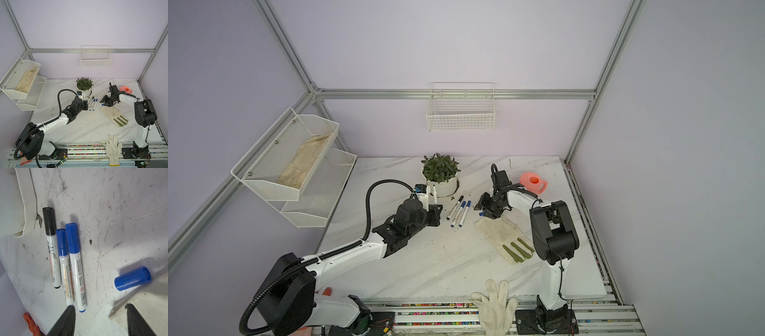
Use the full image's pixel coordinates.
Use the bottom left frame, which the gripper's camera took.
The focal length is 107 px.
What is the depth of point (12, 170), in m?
0.138
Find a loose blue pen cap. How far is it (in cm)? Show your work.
Location: (132, 279)
Opposite edges: (114, 283), (150, 273)
Span in the image = sqrt((150 - 114)**2 + (283 - 273)**2) = 37 px
Physical span ~ 3.7 cm
Depth = focal length * physical span / span in the image = 107 * 3.7 / 37 = 10.7 cm
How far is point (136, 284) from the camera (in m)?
0.103
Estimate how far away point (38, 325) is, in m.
0.519
